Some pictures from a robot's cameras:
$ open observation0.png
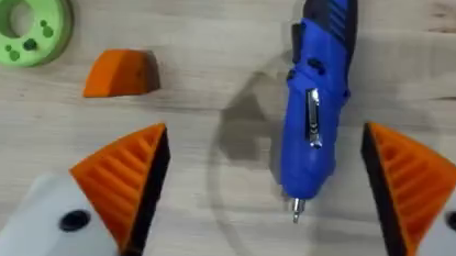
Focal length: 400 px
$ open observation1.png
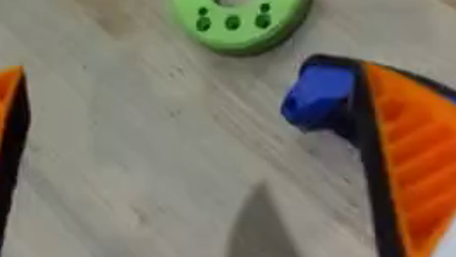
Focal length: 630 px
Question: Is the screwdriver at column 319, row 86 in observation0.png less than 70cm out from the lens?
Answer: Yes.

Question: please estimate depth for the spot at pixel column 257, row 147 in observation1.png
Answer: The spot at pixel column 257, row 147 in observation1.png sits about 38.4cm away.

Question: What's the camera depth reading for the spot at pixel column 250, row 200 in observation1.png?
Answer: The depth is 37.9cm.

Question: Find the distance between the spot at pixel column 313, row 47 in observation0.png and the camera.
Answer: Around 32.4cm.

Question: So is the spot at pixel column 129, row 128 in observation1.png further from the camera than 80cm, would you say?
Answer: No.

